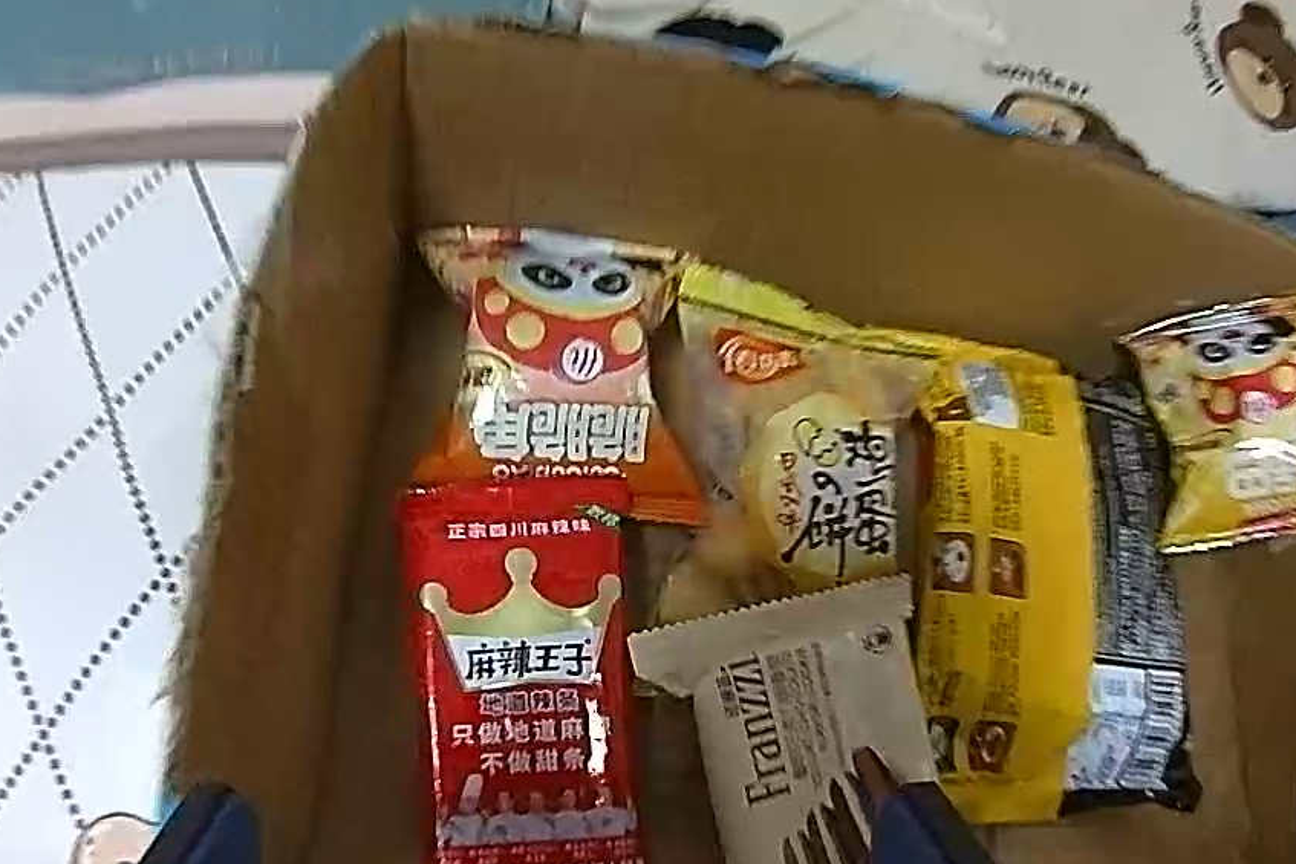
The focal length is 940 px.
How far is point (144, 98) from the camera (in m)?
0.315
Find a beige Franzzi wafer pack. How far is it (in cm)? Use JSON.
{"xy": [808, 800], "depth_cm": 22.2}
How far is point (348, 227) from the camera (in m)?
0.219
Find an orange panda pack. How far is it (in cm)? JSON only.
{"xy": [563, 384], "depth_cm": 24.5}
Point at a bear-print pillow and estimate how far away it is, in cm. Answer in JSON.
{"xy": [1091, 32], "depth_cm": 76.5}
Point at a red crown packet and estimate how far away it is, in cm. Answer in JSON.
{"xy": [533, 739], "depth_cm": 23.3}
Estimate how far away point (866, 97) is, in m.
0.218
